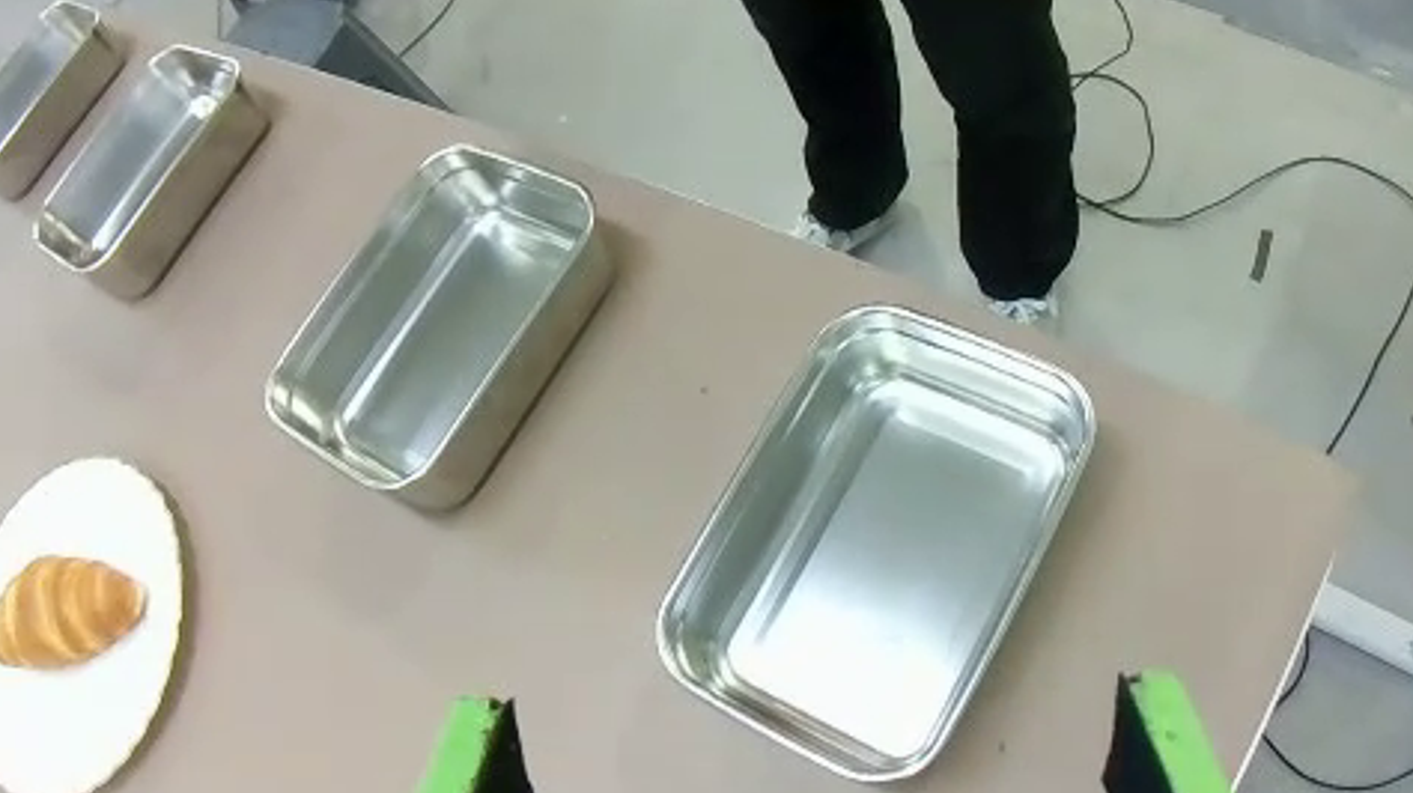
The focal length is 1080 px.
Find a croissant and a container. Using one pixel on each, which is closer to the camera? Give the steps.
Croissant: at (67, 606), depth ≈ 52.6 cm
Container: at (836, 612), depth ≈ 46.7 cm
Comparison: 46.7 < 52.6
Answer: container
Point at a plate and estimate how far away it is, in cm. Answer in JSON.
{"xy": [55, 731], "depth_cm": 52.9}
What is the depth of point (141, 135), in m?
0.71
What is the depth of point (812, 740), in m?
0.44
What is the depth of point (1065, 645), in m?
0.44
